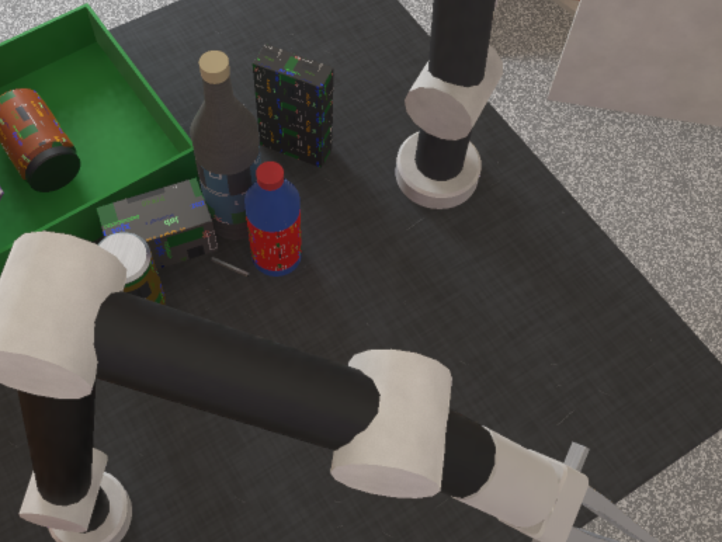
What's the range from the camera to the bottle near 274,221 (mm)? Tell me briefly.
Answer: Maybe 1019 mm.
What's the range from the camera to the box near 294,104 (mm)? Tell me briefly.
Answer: Maybe 1114 mm.
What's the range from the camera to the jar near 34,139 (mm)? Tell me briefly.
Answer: Maybe 1121 mm.
